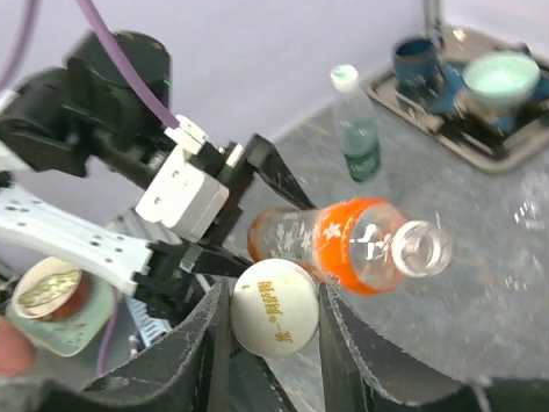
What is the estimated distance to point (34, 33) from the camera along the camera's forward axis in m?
0.67

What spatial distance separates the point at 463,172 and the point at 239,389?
1.537 feet

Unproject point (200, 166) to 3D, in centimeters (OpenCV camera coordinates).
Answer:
(-4.6, -2.4, 28.3)

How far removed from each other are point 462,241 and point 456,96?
29.4 cm

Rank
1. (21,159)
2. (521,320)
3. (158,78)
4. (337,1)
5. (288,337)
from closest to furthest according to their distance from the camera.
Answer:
(288,337) → (158,78) → (21,159) → (521,320) → (337,1)

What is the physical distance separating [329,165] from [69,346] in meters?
0.52

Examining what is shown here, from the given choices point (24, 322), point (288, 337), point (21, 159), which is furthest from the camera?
point (24, 322)

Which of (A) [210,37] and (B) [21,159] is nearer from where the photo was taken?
(B) [21,159]

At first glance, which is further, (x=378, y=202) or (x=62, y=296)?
(x=62, y=296)

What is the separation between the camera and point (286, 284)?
0.464ft

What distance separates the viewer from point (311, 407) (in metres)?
0.55

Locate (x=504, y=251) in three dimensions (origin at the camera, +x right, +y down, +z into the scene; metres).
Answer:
(0.310, 0.061, 0.602)

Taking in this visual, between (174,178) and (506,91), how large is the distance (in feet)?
2.03

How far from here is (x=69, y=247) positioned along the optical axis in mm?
546

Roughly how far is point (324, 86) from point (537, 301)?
2.030ft

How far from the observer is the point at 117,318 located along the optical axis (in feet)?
2.38

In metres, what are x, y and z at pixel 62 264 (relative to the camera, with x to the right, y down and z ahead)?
(-0.361, 0.099, 0.770)

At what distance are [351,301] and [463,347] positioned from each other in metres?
0.16

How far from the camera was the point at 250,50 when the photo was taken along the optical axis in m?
0.85

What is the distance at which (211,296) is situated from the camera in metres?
0.13

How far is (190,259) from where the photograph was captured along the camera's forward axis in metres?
0.33

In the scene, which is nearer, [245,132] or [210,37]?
[210,37]

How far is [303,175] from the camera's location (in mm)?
816
